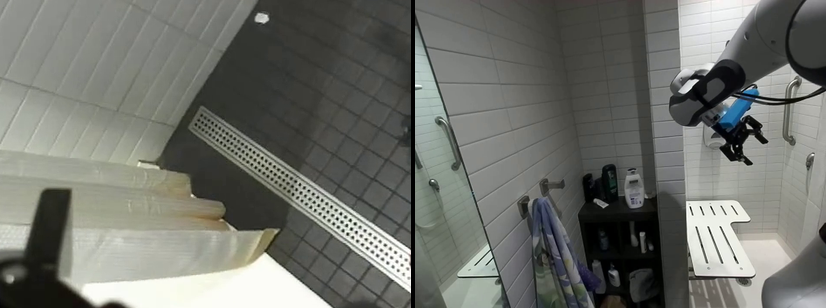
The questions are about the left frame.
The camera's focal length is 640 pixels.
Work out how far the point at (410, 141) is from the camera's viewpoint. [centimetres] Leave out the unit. 153.9
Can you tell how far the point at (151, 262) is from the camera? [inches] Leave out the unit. 47.2
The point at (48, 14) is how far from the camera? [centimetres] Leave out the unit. 116.3
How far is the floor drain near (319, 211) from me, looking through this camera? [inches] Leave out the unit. 63.7
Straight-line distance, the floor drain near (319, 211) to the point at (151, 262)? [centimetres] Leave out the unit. 56.8
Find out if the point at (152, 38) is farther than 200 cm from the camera No
